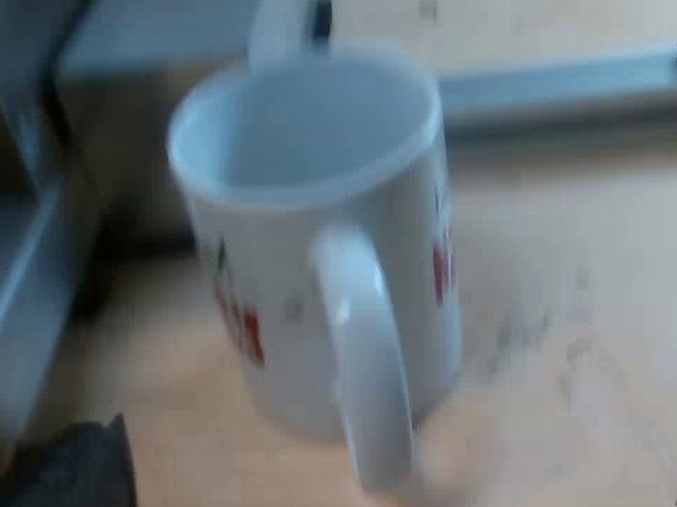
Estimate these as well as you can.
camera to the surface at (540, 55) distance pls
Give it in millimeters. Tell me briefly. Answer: The surface at (540, 55) sits 467 mm from the camera.
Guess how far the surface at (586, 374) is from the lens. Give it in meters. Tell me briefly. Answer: The distance from the camera to the surface at (586, 374) is 0.288 m.
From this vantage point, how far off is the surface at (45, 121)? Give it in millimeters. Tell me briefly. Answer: The z-distance from the camera to the surface at (45, 121) is 339 mm.
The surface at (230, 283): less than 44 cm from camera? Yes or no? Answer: yes
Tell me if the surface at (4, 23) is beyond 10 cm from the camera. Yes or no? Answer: yes
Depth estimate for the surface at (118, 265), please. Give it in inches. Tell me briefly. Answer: The surface at (118, 265) is at a depth of 14.9 in.
